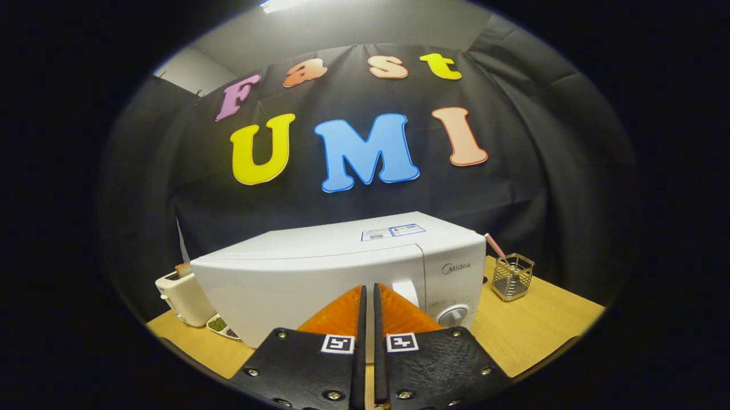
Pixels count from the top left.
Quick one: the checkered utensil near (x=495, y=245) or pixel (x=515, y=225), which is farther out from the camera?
Pixel (x=515, y=225).
